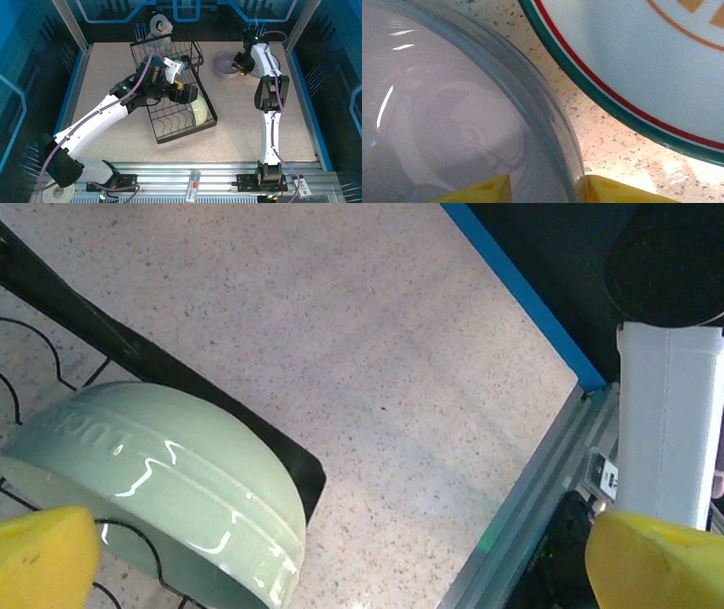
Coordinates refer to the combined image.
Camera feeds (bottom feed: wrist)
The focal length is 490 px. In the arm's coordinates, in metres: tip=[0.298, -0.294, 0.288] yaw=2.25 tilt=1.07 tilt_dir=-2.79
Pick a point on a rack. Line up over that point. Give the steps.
Rack: at (213, 390)
Going straight down, the gripper lands at: (119, 597)
Offset right in the image ≈ 0.022 m
Offset up in the image ≈ 0.118 m
Image right, in the arm's axes = (cos(yaw), sin(yaw)) = (cos(2.25), sin(2.25)) = (-0.628, 0.778)
Image up, in the arm's axes = (-sin(yaw), cos(yaw)) = (-0.778, -0.628)
Move = offset right × image right + offset up × image up = 0.022 × (-0.628, 0.778) + 0.118 × (-0.778, -0.628) = (-0.106, -0.057) m
Target = tip + move = (0.298, -0.294) + (-0.106, -0.057) = (0.192, -0.351) m
Distance to move = √((-0.106)² + (-0.057)²) = 0.120 m
Lined up before moving (within 0.02 m)? 0.120 ≥ 0.02, so no
